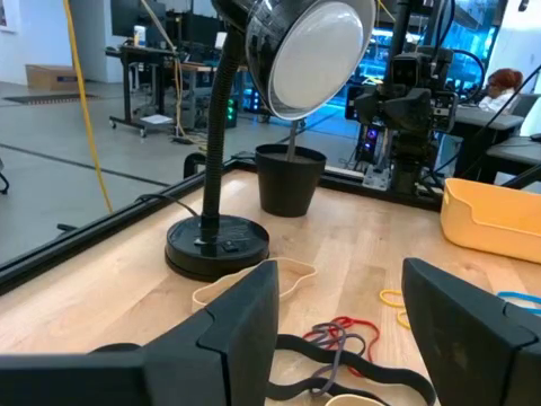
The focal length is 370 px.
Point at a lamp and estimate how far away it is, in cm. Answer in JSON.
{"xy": [300, 37], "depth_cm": 28.0}
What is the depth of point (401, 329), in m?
0.374
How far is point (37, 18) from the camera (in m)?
4.824
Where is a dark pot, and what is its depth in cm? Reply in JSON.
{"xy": [287, 178], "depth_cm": 56.3}
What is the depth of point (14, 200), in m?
2.342
